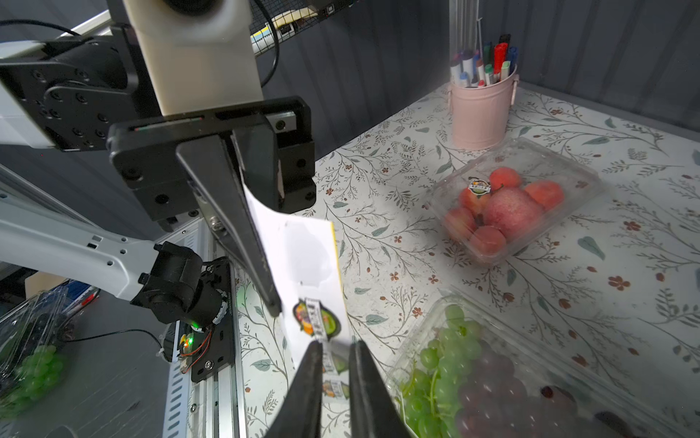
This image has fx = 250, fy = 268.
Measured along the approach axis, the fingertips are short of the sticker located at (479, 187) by 9.8 inches.
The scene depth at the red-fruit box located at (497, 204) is 12.7 inches.
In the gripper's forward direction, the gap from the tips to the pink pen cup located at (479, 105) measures 14.9 inches.
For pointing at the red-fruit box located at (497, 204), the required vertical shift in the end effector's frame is down.
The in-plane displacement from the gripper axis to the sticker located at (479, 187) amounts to 7.4 inches right and 1.1 inches down.
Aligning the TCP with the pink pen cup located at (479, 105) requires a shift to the right.
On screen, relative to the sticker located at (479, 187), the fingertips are lower.
